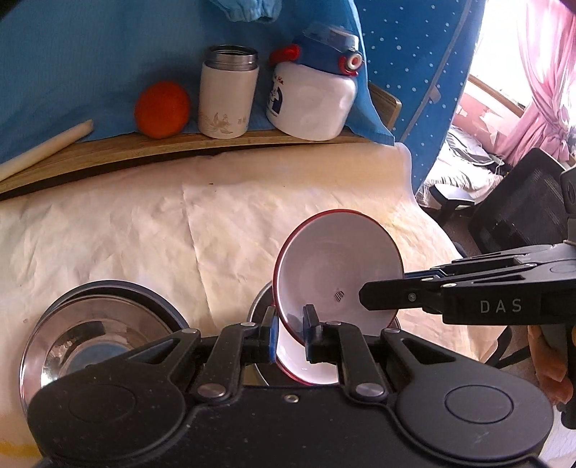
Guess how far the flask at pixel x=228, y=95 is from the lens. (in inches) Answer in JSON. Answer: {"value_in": 10.2}
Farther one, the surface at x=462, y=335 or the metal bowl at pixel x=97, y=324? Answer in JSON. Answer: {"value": "surface at x=462, y=335"}
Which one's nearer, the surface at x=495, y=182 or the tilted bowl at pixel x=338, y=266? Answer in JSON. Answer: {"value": "tilted bowl at pixel x=338, y=266"}
